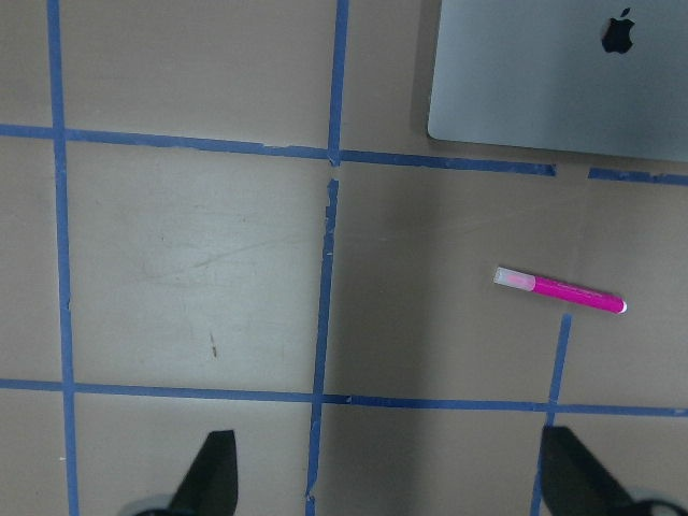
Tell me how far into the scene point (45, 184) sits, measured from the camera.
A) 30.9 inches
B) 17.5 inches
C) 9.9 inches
B)
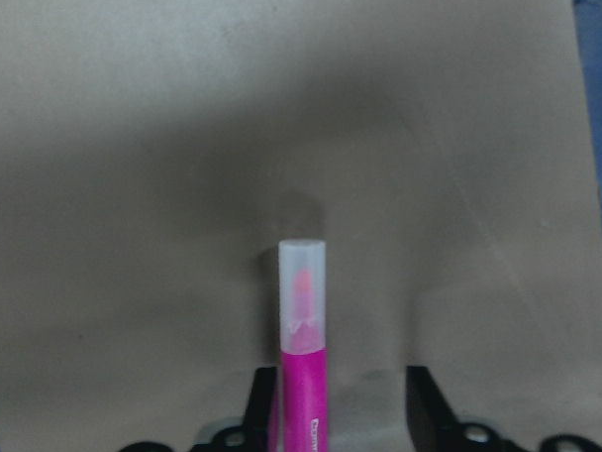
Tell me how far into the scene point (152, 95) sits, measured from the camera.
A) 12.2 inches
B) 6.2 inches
B)
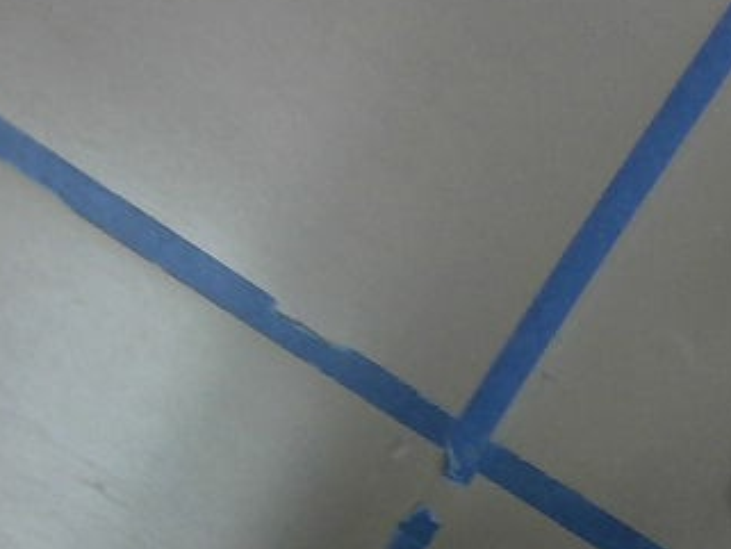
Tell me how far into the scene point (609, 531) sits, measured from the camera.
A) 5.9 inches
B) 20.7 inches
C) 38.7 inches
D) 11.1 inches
D)
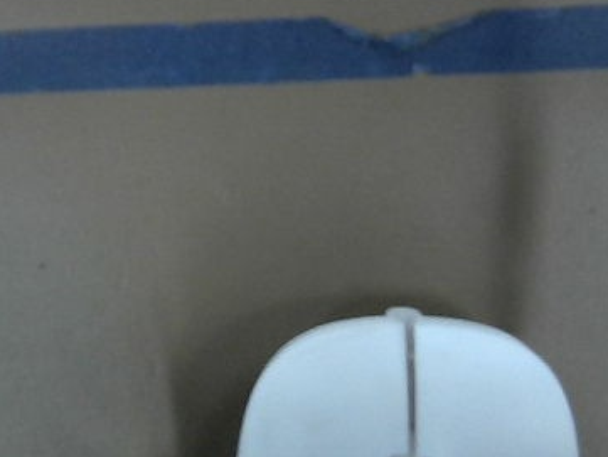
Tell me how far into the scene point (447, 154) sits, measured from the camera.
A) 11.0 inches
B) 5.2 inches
B)
